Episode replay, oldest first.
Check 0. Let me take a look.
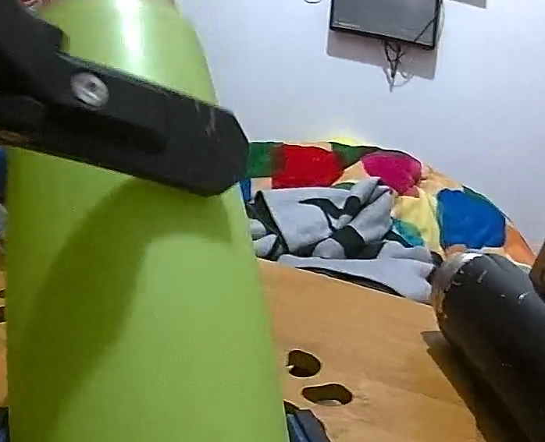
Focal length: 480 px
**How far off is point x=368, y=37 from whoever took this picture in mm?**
1785 millimetres

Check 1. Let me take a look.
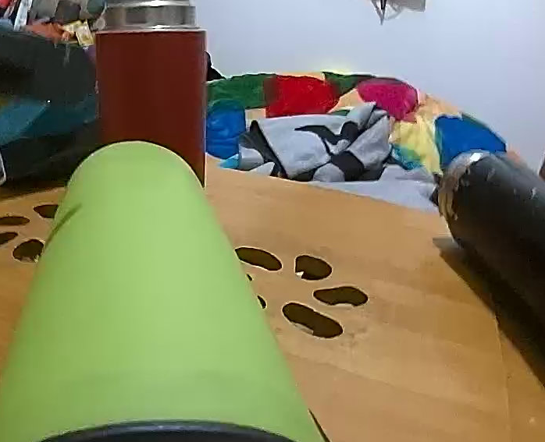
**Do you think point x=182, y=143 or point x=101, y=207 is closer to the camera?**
point x=101, y=207

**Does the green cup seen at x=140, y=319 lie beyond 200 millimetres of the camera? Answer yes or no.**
no

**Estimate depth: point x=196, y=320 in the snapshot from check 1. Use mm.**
82 millimetres

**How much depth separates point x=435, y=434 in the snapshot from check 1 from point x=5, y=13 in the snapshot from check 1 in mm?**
1613 millimetres

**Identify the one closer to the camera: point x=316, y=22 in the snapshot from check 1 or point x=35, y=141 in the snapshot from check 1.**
point x=35, y=141 in the snapshot from check 1

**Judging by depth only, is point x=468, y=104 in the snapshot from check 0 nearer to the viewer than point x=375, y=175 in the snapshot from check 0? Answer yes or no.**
no

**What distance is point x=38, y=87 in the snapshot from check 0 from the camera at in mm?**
67 millimetres

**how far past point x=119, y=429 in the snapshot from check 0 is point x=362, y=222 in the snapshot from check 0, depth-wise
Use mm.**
693 millimetres

